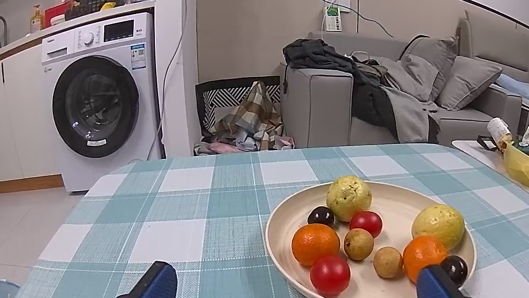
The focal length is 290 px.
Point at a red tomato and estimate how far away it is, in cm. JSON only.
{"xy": [328, 275], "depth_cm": 23.8}
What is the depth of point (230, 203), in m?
0.400
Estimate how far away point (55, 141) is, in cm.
112.7
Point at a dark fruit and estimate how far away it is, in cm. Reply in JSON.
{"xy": [454, 266], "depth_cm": 21.7}
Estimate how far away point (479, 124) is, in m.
1.487
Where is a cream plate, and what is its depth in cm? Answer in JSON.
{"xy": [370, 296], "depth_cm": 24.6}
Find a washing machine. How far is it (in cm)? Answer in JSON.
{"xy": [99, 69], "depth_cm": 100.4}
